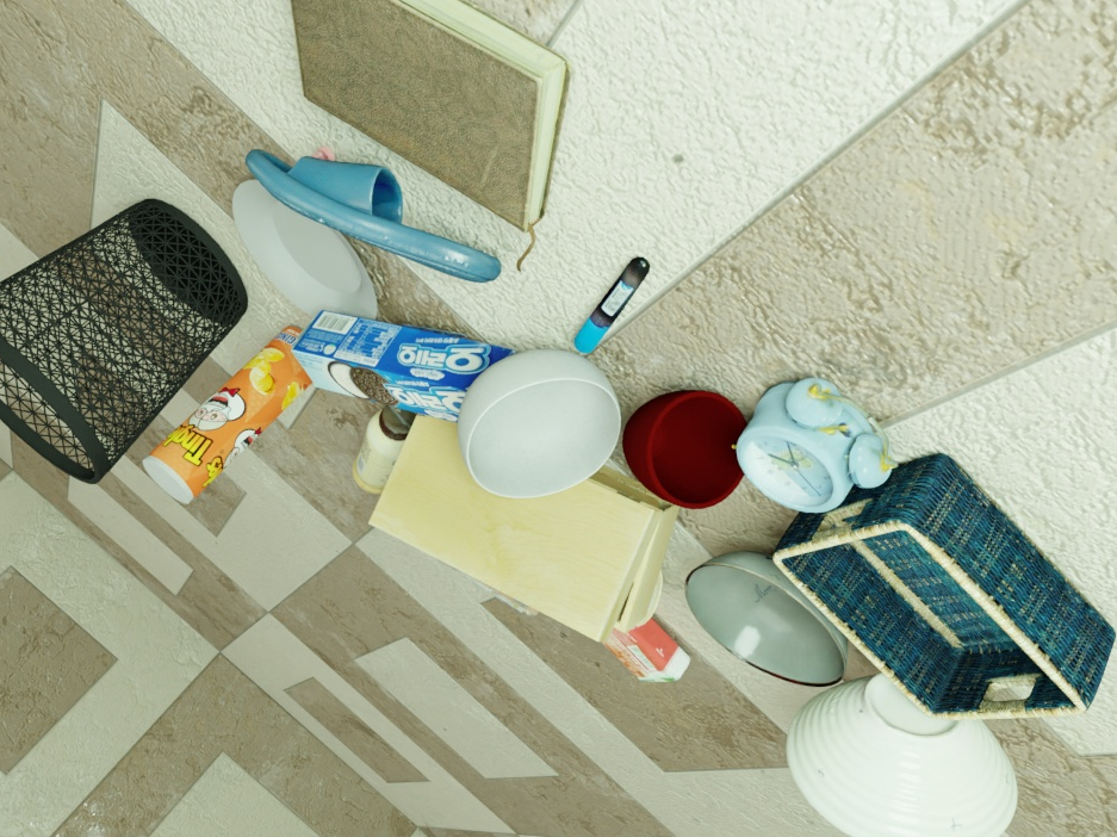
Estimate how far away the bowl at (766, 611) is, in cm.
92.4
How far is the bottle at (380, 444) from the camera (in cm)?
116.9
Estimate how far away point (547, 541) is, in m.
0.918
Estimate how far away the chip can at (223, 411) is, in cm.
113.5
